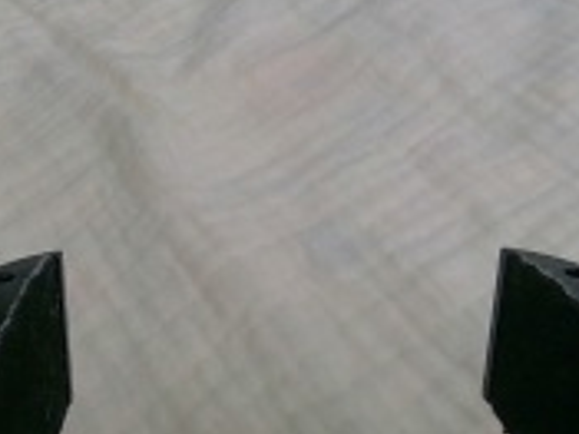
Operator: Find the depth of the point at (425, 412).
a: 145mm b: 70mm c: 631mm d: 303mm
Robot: a
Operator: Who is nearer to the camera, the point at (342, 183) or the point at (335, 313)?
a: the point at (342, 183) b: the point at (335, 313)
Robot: b
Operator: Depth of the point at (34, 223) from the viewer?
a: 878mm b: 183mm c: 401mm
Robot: b
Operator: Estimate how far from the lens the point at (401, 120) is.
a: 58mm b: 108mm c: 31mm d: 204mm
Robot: d
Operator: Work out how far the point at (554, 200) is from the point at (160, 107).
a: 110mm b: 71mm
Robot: a
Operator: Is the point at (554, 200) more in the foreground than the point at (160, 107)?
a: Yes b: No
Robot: a
